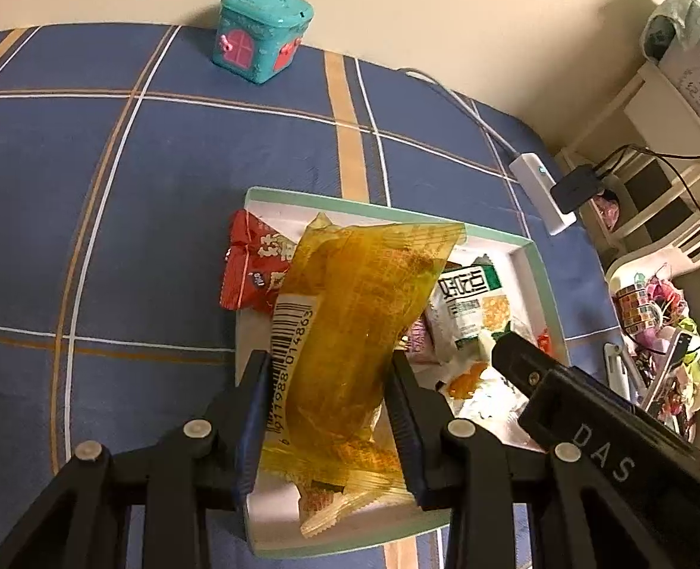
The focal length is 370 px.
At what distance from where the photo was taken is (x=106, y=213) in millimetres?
214

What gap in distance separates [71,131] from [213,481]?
309 millimetres

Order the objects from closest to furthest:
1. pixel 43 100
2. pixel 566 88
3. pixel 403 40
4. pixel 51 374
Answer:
pixel 51 374, pixel 43 100, pixel 403 40, pixel 566 88

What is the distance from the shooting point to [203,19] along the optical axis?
0.334m

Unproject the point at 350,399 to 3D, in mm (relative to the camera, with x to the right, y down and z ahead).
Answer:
(0, 34, 104)

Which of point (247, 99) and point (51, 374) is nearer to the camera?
point (51, 374)

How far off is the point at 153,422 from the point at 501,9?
59.3cm

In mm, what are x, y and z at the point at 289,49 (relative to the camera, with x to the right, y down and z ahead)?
(-58, -241, 317)

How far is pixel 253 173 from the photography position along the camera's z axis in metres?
0.278

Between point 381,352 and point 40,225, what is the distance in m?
0.247

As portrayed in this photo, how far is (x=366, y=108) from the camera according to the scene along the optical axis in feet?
1.239

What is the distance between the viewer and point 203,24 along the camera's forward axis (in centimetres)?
33.9

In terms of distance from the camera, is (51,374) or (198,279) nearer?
(51,374)

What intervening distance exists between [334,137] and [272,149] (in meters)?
0.070

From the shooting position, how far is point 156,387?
188mm

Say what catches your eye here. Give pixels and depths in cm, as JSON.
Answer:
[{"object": "translucent yellow snack packet", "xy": [356, 311], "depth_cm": 11.1}]

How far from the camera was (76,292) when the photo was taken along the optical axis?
0.609 feet

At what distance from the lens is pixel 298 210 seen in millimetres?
263
